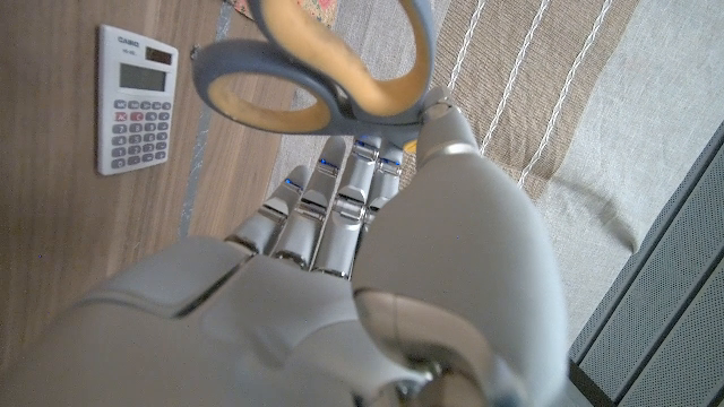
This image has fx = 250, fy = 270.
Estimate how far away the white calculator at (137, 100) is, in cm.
17.2
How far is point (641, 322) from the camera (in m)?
1.065
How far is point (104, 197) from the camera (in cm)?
18.4
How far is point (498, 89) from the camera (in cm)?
49.6
